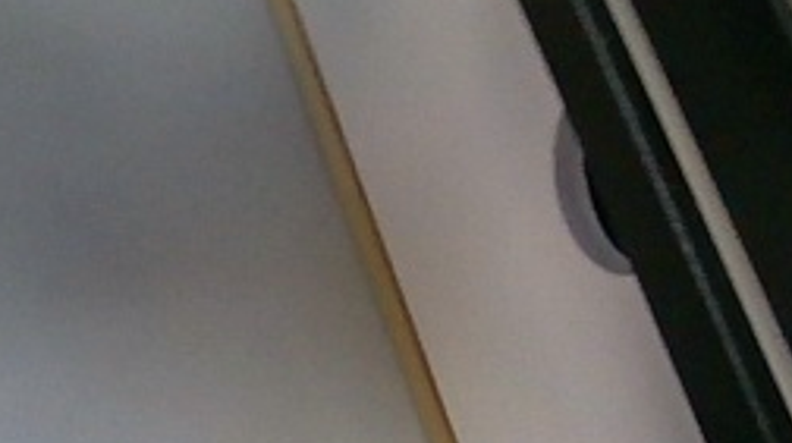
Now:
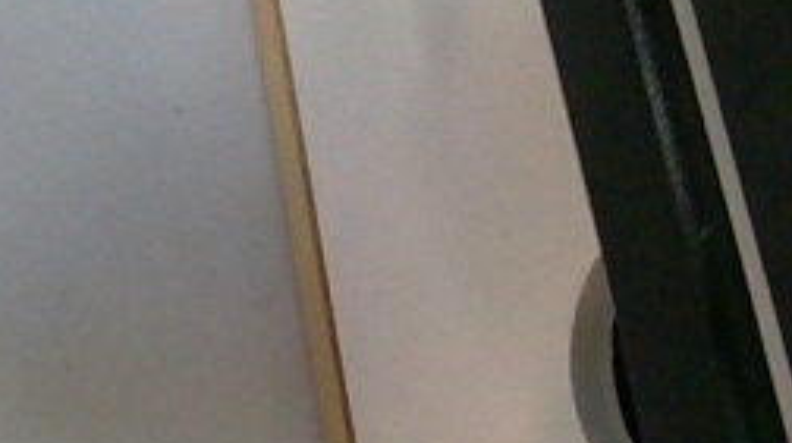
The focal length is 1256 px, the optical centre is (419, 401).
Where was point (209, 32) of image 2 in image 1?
[236, 24]
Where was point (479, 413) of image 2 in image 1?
[498, 254]
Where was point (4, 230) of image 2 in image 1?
[112, 198]
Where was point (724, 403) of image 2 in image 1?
[635, 142]
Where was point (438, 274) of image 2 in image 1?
[449, 162]
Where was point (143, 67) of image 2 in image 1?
[190, 59]
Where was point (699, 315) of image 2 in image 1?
[612, 94]
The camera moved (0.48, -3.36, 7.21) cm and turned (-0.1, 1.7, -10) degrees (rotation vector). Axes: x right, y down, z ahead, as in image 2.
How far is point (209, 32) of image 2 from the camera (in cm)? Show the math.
Match in image 1: (236, 24)
Lens distortion: small
Corrected for the turn = (236, 24) rotated by (0.1, -1.7, 10) degrees = (267, -9)
Parallax in x = 267 - 209 = 58 px
Pixels from centre = 267 - 419 = -152 px
Depth = (focal length · move right - pixels from centre · move ahead) / parallax = (1256 · 0.48 - (-152) · 7.21) / 58 = (602.88 - (-1095.92)) / 58 = 1698.8 / 58 = 29.3 cm
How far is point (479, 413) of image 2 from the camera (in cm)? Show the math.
Match in image 1: (498, 254)
Lens distortion: small
Corrected for the turn = (498, 254) rotated by (0.1, -1.7, 10) degrees = (485, 265)
Parallax in y = 265 - 413 = -148 px
Pixels from centre = 265 - 401 = -136 px
Depth = (focal length · move down - pixels from centre · move ahead) / parallax = (1256 · (-3.36) - (-136) · 7.21) / (-148) = (-4220.16 - (-980.56)) / (-148) = -3239.6 / (-148) = 21.9 cm
